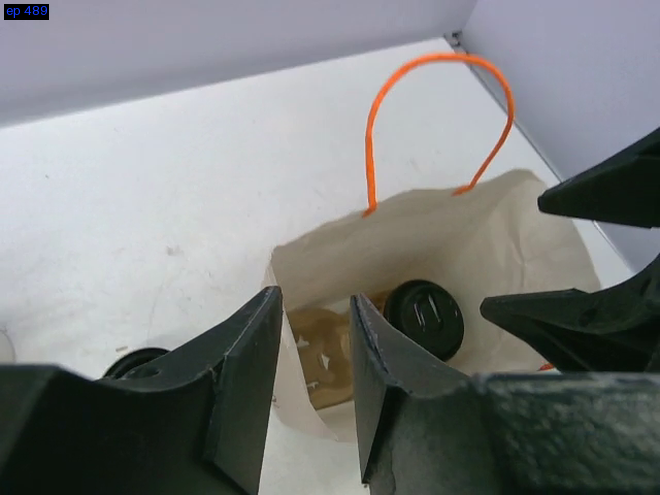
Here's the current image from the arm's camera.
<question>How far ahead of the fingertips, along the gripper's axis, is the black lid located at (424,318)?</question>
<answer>~12.5 centimeters</answer>
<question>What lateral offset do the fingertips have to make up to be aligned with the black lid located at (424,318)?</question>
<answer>Right by 9.9 centimeters</answer>
